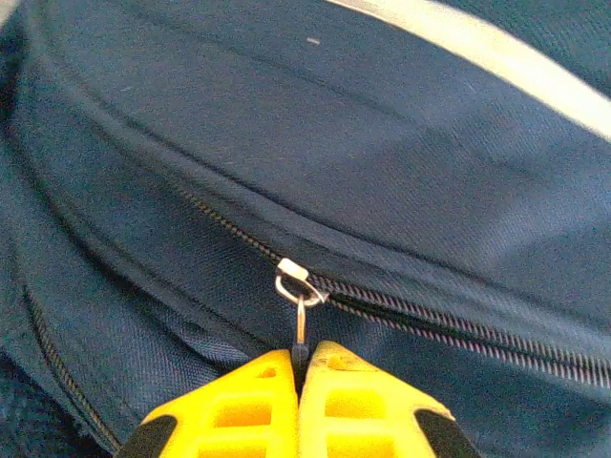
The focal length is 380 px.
<question>Would you say the metal slider located at (292,281) lies more than 0.05 m from where the camera is? Return JSON.</question>
<answer>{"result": true}</answer>
<question>Would you say the spot at (248,316) lies more than 0.23 m from where the camera is? Return JSON.</question>
<answer>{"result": false}</answer>
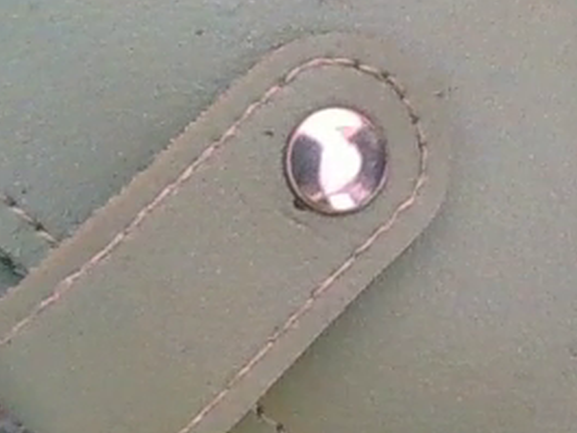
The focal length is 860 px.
<question>Would you say the spot at (179,68) lies more than 0.13 m from where the camera is? Return JSON.</question>
<answer>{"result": false}</answer>
<question>Would you say the spot at (562,55) lies more than 0.06 m from where the camera is? Return JSON.</question>
<answer>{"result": true}</answer>
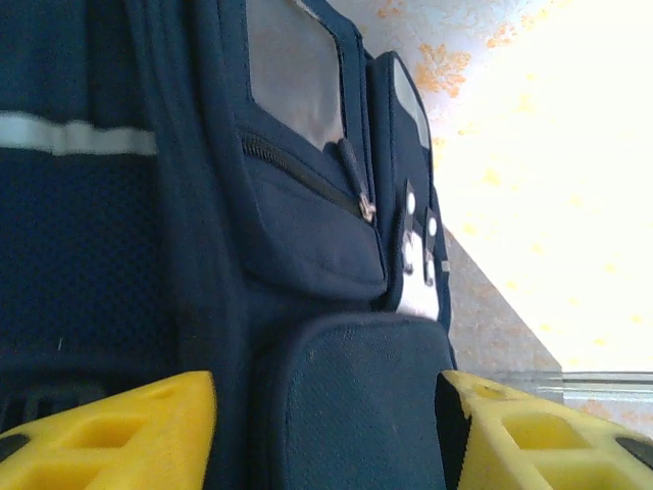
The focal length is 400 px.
<question>Would you say the spot at (556,212) lies more than 0.78 m from where the camera is? Return JSON.</question>
<answer>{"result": false}</answer>
<question>Would you say the spot at (645,354) lies more than 0.33 m from where the camera is? Return JSON.</question>
<answer>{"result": true}</answer>
